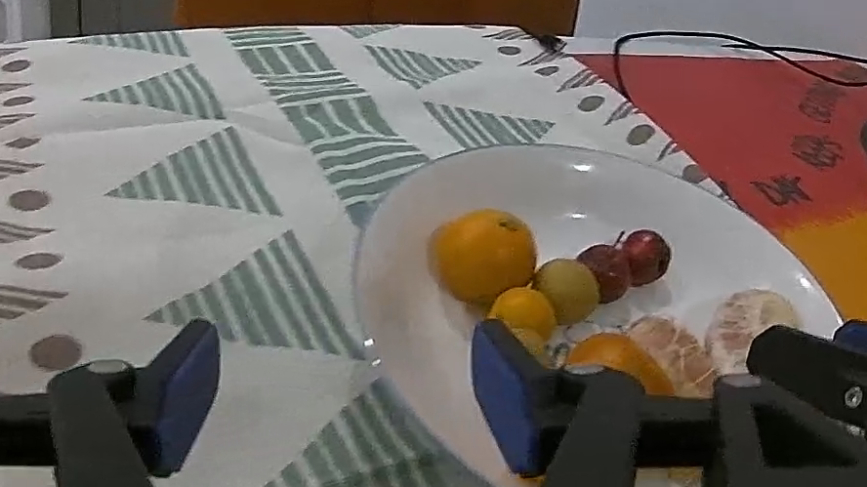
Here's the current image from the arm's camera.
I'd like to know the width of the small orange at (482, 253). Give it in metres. roughly 0.040 metres
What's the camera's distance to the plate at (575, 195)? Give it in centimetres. About 32.3 centimetres.
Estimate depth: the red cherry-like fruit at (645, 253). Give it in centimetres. I'd estimate 29.8 centimetres.
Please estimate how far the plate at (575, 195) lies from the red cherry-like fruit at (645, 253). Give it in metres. About 0.043 metres.
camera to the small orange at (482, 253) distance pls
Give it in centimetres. I'd estimate 27.2 centimetres.
